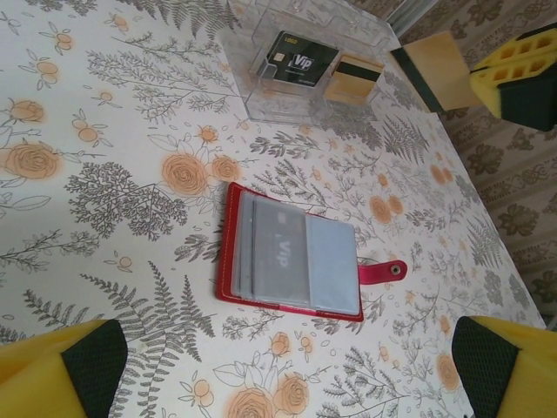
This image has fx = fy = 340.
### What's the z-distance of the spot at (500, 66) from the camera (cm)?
about 25.1cm

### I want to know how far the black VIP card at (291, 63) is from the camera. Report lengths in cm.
about 36.8cm

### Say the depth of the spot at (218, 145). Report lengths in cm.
about 32.4cm

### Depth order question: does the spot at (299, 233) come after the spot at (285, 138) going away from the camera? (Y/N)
N

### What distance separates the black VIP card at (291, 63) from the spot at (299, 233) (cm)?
about 18.8cm

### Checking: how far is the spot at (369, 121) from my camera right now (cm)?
about 52.3cm

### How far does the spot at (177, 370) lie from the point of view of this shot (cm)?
about 22.3cm

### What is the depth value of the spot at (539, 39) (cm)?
about 23.6cm

